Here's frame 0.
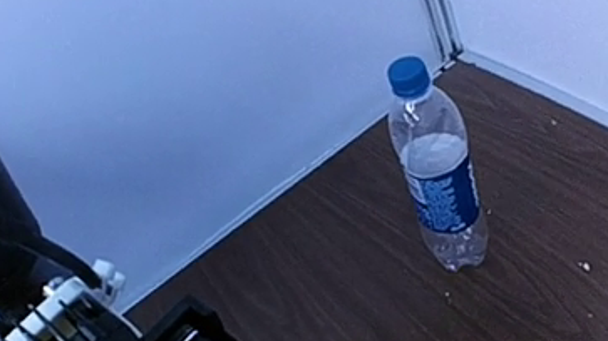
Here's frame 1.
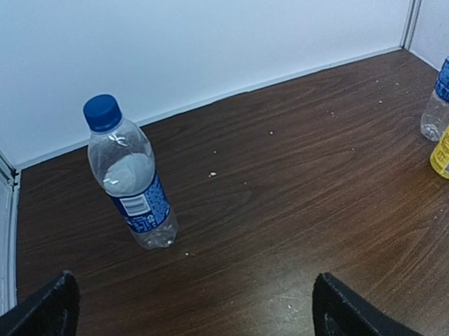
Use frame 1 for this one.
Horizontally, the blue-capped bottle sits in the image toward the left.
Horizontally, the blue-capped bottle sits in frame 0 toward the right.
